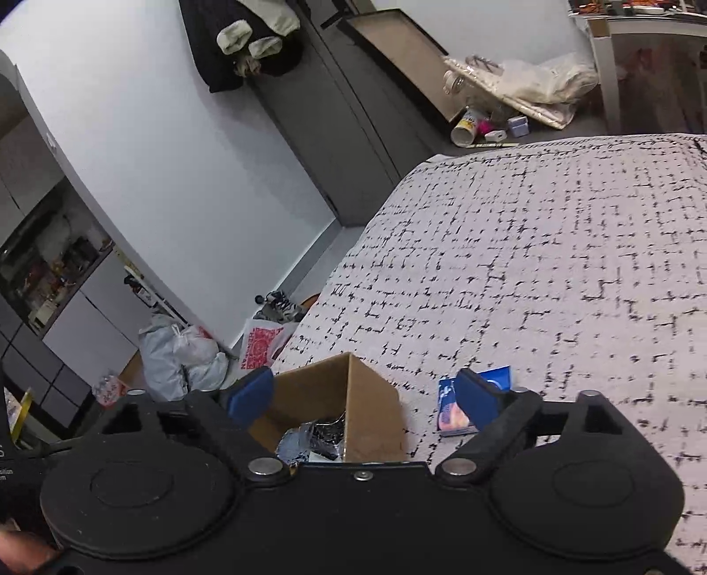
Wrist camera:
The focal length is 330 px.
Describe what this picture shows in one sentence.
A black gripper with two blue-tipped fingers is held in front of an open cardboard box and a small blue packet on a white surface with a black broken-line pattern, in a cluttered room with bags on the floor and clothes hanging up.

I need to know which of the spot at column 519, row 335 and the bedspread at column 553, row 247 is farther from the camera.
The bedspread at column 553, row 247 is the farther one.

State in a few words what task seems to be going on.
Possibly packing or unpacking a box

Is the spot at column 517, row 224 or the point at column 323, row 431 the nearer one?
Should be the point at column 323, row 431.

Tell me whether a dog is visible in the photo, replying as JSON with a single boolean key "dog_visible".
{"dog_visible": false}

Estimate the camera's range to the spot at column 597, row 320. [mm]
256mm or so.

